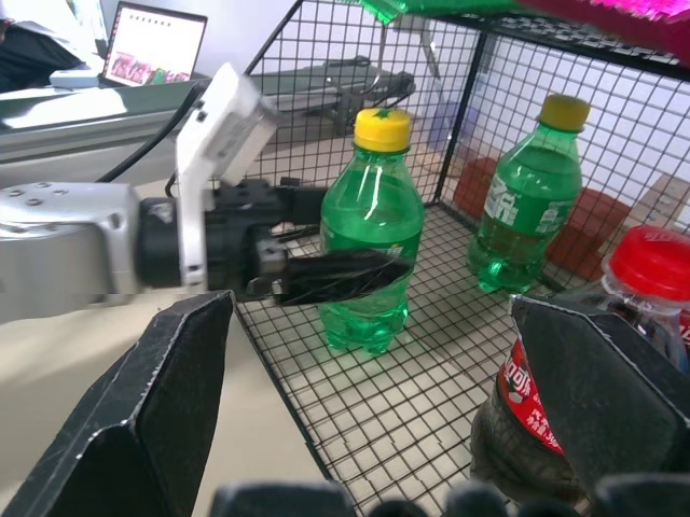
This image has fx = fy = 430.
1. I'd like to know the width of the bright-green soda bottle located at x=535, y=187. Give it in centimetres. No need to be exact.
Roughly 6cm.
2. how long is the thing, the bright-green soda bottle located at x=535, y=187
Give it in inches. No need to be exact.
Roughly 6in.
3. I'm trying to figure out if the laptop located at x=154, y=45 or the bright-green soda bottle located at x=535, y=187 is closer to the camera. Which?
The bright-green soda bottle.
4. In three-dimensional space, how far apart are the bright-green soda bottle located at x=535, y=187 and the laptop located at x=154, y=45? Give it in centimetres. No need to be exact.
Roughly 101cm.
